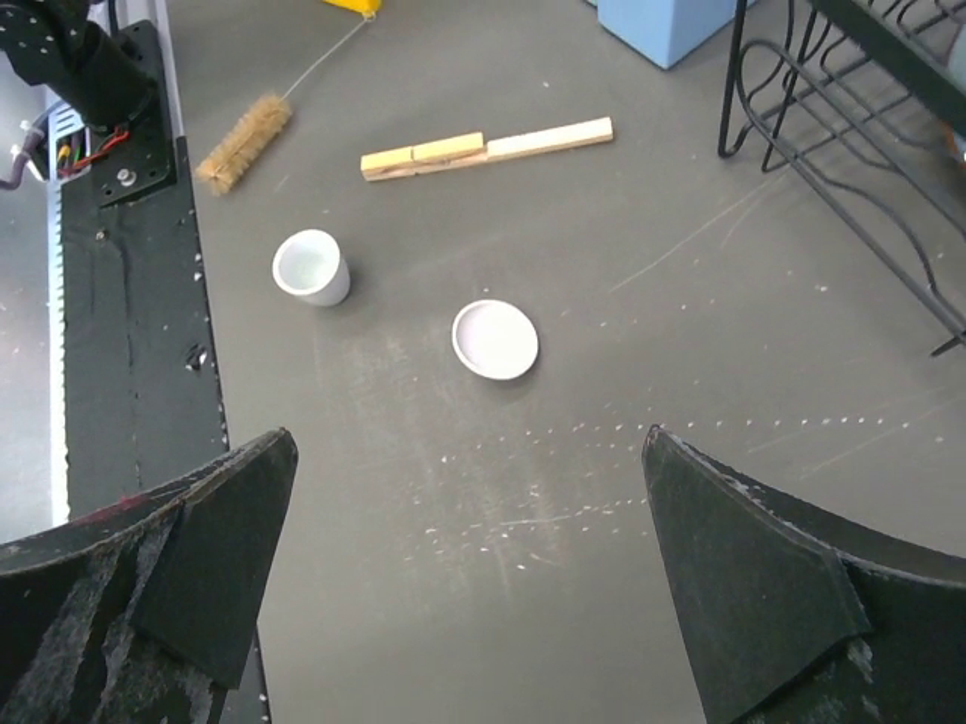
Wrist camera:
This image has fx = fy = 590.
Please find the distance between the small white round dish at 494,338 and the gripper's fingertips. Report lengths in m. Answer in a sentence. Measured at the fingertips, my distance to the small white round dish at 494,338 is 0.213m.
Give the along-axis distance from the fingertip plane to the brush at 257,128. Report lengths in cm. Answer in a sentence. The axial distance from the jaws to the brush at 257,128 is 35.2cm.
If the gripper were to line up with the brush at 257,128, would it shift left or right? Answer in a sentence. The side of the gripper that the brush at 257,128 is on is the left.
